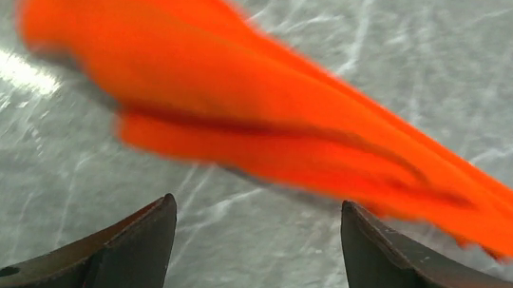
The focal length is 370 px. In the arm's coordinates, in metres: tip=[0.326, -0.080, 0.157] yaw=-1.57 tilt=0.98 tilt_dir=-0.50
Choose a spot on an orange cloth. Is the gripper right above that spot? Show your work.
Orange cloth: pixel (188, 110)
Spot straight below the gripper: (146, 175)
Error right in the image ≈ 0.023 m
Error up in the image ≈ 0.047 m
Image right, in the arm's axes = (cos(yaw), sin(yaw)) = (cos(-1.57), sin(-1.57)) = (0.001, -1.000)
Image up, in the arm's axes = (-sin(yaw), cos(yaw)) = (1.000, 0.001)
Move = error right × image right + error up × image up = 0.023 × (0.001, -1.000) + 0.047 × (1.000, 0.001) = (0.047, -0.023) m
New position = tip + move = (0.326, -0.080) + (0.047, -0.023) = (0.373, -0.103) m
Length of the move = √(0.047² + (-0.023)²) = 0.052 m
Lined up (within 0.02 m)? 0.052 ≥ 0.02, so no
